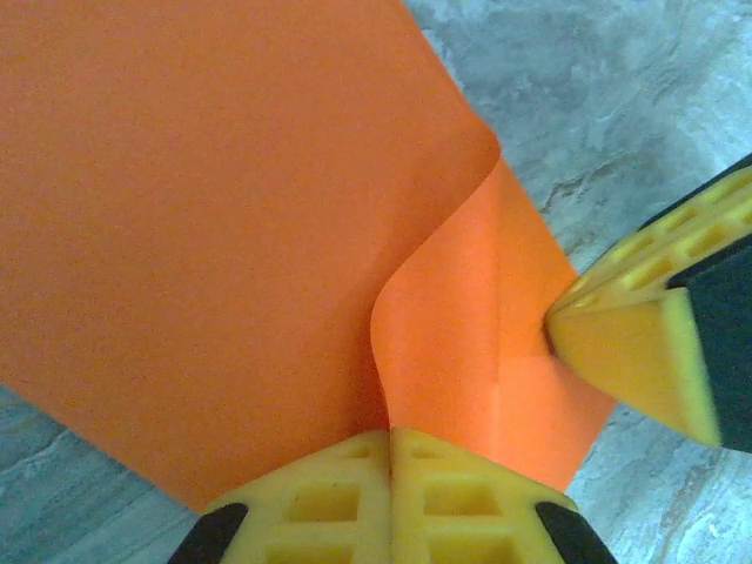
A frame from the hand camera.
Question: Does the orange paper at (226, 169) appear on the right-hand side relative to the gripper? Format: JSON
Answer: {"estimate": false}

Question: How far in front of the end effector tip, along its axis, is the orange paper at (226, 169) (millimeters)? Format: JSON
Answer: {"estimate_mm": 13}

